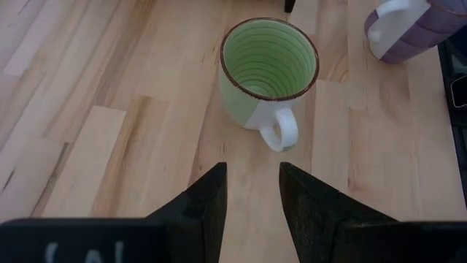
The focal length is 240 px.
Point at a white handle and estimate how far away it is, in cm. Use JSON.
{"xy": [281, 145], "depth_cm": 21.4}
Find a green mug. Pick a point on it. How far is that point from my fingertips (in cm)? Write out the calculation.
Where the fingertips would meet: pixel (257, 175), depth ≈ 11.0 cm
Green mug: pixel (270, 62), depth ≈ 25.3 cm
Forward = object depth − fingertip depth = 25.3 − 11.0 = 14.3 cm
Right of the fingertips ≈ 2.8 cm
Down from the fingertips ≈ -9.6 cm
Total distance = √(forward² + right² + down²) = √(14.3² + 2.8² + (-9.6)²) = 17.4 cm
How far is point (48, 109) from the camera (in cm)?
27.7
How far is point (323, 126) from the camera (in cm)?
30.7
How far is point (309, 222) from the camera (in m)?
0.074
